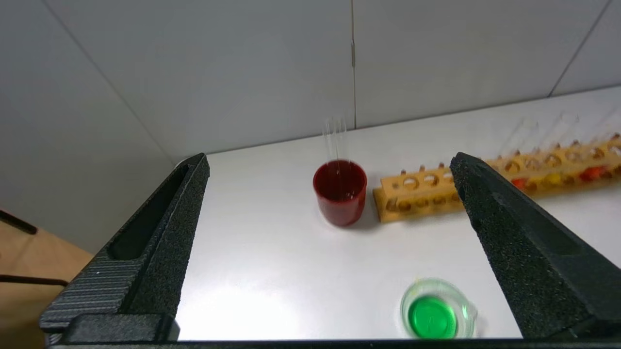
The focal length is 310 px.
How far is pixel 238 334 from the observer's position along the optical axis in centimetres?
45.9

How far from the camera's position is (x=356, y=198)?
1.489 feet

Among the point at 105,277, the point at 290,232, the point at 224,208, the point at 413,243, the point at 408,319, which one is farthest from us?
the point at 224,208

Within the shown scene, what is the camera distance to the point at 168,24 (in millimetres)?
458

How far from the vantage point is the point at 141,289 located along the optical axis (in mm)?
71

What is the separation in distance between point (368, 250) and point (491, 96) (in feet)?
1.31

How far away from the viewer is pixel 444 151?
0.59 metres

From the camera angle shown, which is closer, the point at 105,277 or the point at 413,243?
the point at 105,277

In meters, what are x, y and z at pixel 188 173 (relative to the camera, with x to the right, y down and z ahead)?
(-0.041, 0.000, 0.108)

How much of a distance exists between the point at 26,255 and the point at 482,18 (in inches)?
85.60

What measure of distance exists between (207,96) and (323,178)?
0.851 ft

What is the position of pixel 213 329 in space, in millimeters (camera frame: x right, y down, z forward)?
(-141, 237, 468)

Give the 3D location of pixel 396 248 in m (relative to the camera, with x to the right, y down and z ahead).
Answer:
(0.141, 0.122, 0.497)

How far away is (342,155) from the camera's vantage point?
0.62 m

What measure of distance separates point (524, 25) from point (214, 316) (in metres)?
0.67

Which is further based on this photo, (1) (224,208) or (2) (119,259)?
(1) (224,208)

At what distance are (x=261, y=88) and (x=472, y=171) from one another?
19.51 inches

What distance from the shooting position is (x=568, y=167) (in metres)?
0.44

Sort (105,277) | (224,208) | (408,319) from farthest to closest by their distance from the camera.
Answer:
(224,208)
(408,319)
(105,277)

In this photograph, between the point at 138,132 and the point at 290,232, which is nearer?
the point at 290,232

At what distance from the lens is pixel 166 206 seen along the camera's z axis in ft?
0.31

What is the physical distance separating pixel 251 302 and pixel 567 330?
0.47 meters

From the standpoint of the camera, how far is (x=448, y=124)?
0.63m
